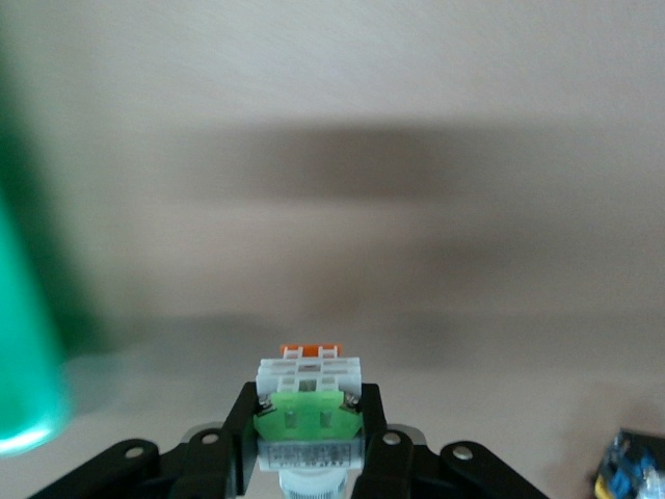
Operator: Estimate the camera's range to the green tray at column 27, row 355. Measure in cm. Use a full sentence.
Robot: In camera coordinates, the green tray at column 27, row 355 has a depth of 17.4 cm.
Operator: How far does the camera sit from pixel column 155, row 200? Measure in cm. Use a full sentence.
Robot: The camera sees pixel column 155, row 200 at a depth of 17.7 cm.
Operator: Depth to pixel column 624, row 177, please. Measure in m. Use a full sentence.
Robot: Pixel column 624, row 177 lies at roughly 0.170 m from the camera.
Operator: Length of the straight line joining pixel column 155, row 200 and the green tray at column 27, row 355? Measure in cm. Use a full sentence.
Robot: The distance separating pixel column 155, row 200 and the green tray at column 27, row 355 is roughly 8.7 cm.
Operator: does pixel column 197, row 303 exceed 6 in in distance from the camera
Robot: Yes.
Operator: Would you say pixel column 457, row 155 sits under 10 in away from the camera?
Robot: Yes.
